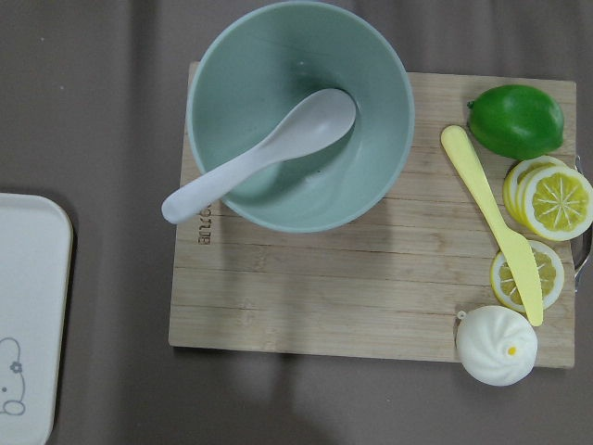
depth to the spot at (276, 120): 0.294 meters
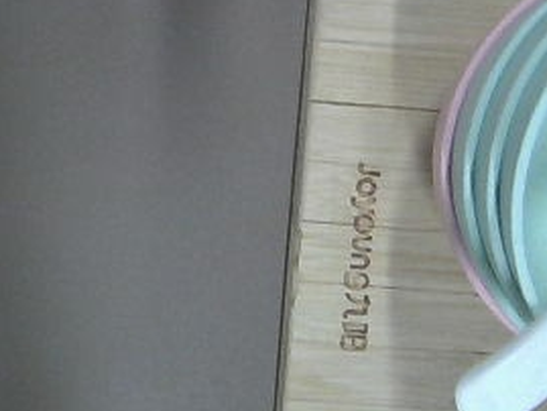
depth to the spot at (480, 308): 0.368 meters
